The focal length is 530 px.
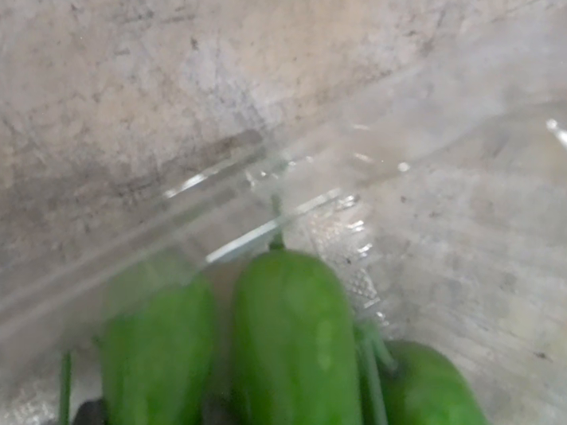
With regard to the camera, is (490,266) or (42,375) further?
(490,266)

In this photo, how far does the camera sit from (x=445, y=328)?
0.145 m

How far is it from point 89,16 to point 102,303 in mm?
56

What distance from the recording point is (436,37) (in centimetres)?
12.8

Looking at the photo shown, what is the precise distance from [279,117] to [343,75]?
0.67 inches

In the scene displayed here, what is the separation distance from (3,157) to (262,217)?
0.056 m

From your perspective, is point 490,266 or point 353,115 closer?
point 353,115

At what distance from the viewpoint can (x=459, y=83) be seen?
13.2 cm

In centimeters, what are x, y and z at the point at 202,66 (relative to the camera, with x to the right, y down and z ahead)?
(-1.7, -2.9, 10.8)

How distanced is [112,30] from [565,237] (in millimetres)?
119

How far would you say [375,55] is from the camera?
0.123 m

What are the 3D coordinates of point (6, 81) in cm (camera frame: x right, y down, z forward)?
(-5.3, -2.3, 9.3)

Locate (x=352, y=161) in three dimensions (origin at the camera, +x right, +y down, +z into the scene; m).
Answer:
(0.014, -0.011, 0.126)

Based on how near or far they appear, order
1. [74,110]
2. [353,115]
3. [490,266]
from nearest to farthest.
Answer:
[74,110]
[353,115]
[490,266]

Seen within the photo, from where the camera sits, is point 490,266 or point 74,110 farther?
point 490,266

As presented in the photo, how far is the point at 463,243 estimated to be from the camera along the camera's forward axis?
142mm

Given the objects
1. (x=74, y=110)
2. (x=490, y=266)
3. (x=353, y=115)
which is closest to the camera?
(x=74, y=110)

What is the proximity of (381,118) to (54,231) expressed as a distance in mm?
75

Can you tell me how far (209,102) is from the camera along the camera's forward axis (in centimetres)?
11.0

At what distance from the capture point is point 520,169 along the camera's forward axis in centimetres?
14.4

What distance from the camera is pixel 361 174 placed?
0.128 meters

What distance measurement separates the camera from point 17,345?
105 mm
